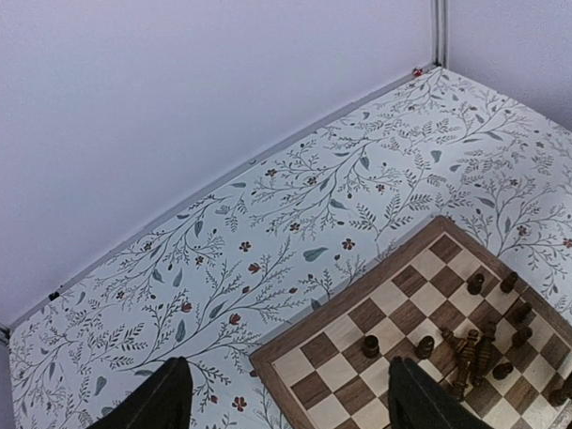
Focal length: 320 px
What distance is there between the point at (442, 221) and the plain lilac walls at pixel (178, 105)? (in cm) Straight line: 41.1 cm.
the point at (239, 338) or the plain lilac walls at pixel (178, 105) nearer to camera Looks like the point at (239, 338).
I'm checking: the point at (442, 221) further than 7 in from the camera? Yep.
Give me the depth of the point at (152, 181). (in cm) Estimated at 50.7 cm.
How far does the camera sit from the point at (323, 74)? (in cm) Approximately 56.5 cm.
